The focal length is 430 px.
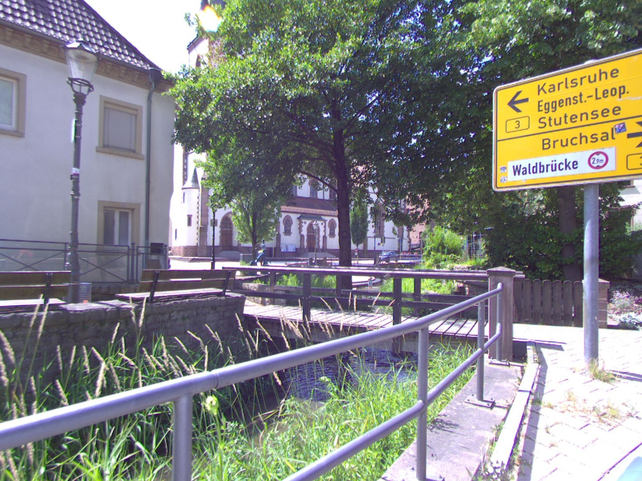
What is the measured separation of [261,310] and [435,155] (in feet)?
34.2

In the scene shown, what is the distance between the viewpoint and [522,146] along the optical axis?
5.19 meters

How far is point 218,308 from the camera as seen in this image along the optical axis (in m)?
7.20

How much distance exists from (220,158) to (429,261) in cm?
1582

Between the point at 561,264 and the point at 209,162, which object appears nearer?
the point at 561,264

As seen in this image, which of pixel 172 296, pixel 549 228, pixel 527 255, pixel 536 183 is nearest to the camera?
pixel 536 183

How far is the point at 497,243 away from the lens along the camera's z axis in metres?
16.7

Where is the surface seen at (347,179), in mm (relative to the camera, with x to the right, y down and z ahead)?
(991, -2208, 16358)

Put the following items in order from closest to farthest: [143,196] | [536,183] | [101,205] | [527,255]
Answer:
[536,183] → [101,205] → [143,196] → [527,255]

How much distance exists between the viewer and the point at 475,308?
6.29 m

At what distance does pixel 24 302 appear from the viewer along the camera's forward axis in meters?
4.83

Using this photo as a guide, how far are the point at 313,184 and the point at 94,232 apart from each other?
973cm

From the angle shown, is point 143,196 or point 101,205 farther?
point 143,196

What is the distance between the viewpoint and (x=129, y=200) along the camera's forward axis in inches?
507

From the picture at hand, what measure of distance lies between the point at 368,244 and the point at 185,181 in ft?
103

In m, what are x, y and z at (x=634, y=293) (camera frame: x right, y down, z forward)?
(7.59, 1.25, 10.81)

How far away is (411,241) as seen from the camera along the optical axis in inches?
3113

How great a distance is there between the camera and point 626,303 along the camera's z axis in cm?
902

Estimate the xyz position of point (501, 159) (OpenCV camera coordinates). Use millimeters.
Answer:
(2193, -946, 5364)

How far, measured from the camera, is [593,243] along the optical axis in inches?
533

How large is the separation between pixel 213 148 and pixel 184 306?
440 inches

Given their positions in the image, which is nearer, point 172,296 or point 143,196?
point 172,296

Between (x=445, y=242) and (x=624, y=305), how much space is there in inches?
574
